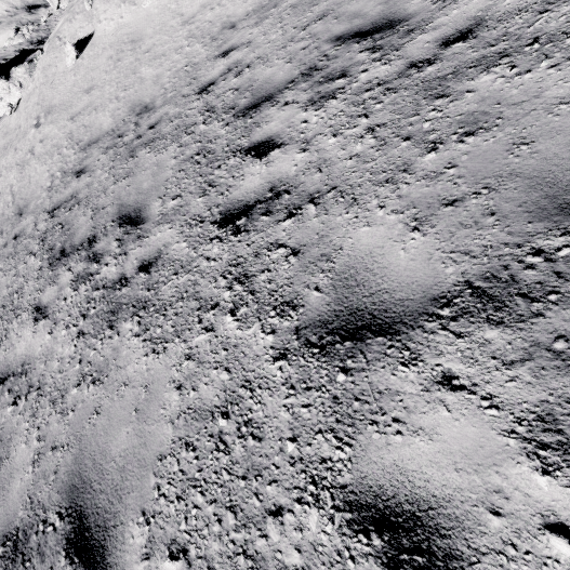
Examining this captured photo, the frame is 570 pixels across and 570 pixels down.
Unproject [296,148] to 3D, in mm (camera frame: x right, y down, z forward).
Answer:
(149, -1499, 3902)

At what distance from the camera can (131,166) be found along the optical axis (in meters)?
6.65

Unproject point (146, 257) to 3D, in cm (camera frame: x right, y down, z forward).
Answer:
(-173, -33, 453)

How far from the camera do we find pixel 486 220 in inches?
81.0

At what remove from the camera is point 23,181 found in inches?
400

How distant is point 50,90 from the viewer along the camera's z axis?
12629mm

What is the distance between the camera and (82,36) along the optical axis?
44.2 ft

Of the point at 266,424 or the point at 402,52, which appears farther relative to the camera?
the point at 402,52

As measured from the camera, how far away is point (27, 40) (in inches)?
1562

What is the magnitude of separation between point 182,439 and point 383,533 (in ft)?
5.29

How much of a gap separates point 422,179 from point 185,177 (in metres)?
3.62

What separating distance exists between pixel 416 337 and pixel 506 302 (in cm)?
50

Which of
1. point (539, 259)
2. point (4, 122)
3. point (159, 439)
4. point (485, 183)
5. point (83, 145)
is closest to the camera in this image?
point (539, 259)

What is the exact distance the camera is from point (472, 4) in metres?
3.42

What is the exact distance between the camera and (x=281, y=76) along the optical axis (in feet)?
16.7

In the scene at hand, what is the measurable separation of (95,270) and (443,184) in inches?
185

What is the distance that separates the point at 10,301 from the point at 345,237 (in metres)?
6.45

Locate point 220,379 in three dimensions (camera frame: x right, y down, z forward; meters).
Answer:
(-0.50, 0.74, 2.72)

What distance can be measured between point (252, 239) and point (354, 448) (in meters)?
2.24

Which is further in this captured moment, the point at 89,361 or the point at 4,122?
the point at 4,122

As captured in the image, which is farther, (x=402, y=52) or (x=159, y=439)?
(x=402, y=52)

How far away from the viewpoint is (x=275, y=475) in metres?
2.02

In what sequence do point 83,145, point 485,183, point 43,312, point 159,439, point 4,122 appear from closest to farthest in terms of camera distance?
point 485,183 → point 159,439 → point 43,312 → point 83,145 → point 4,122
